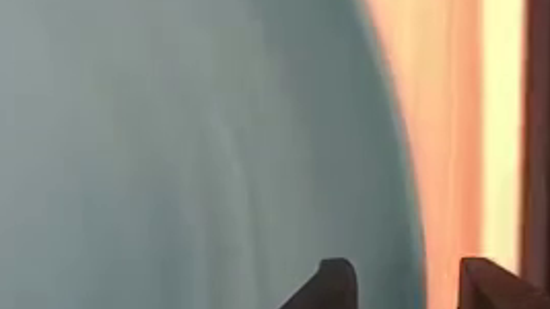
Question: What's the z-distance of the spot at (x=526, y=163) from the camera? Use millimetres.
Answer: Estimated at 167mm.

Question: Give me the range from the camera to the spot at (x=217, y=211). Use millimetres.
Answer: It's 154mm away.

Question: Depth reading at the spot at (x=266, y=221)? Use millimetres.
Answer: The camera is 155mm from the spot at (x=266, y=221).

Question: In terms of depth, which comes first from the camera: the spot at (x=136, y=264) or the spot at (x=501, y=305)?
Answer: the spot at (x=501, y=305)

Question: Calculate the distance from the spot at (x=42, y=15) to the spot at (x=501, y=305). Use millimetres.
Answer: approx 116mm

